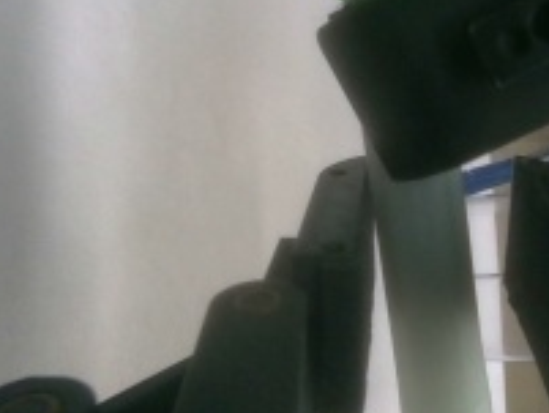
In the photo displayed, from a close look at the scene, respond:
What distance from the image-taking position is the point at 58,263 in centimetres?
13.3

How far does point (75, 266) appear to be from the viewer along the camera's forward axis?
0.136 metres

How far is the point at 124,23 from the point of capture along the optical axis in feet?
0.492

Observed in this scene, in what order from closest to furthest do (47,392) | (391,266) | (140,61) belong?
(47,392)
(391,266)
(140,61)

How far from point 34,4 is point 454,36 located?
0.097m

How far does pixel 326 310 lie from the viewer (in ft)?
0.230

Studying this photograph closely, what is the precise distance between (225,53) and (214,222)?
5.1 centimetres

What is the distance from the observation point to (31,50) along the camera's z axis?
5.09 inches

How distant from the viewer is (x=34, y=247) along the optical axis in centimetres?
12.8

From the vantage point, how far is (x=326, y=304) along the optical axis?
0.070 meters

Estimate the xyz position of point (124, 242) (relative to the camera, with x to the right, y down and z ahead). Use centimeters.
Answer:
(-3.4, 0.8, 14.7)

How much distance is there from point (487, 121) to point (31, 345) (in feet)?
0.327

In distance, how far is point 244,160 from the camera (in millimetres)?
189

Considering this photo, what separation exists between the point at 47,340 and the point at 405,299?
79 millimetres

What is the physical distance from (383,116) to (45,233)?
0.280 feet

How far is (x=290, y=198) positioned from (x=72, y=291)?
91 millimetres

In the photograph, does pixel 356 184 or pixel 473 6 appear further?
pixel 356 184

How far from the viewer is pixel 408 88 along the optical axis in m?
0.068

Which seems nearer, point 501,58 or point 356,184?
point 501,58

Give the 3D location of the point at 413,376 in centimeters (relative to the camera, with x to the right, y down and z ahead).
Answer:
(2.0, 2.5, 8.6)

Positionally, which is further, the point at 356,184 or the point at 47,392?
the point at 356,184

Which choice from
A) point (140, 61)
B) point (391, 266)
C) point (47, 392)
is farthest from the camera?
point (140, 61)

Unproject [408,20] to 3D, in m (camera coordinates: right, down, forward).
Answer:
(0.015, -0.021, 0.065)
